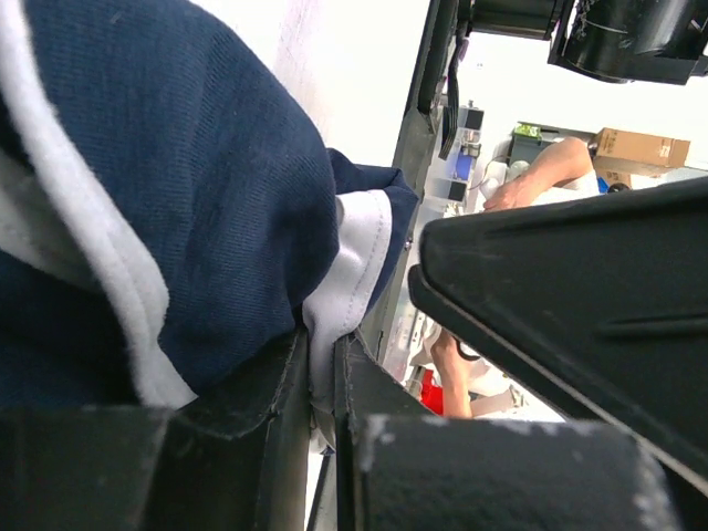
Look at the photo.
Estimate depth: point x=87, y=112. (Unit: millimeters) 60 millimeters
What distance is point x=382, y=84 from the camera at? (Unit: millimeters) 199 millimeters
Tell me the distance from the camera to point x=170, y=81. (Unit: millimeters) 67 millimeters
What distance separates point x=501, y=246 from the camera? (Unit: millimeters) 92 millimeters
Depth check: is point x=293, y=272 in front of point x=210, y=75 from the camera's point of view? no
What is the distance between the camera and point x=166, y=228? (Unit: millimeters) 75 millimeters
Could you work out the distance between point x=293, y=272 and point x=170, y=81? (Unit: millimeters) 54 millimeters
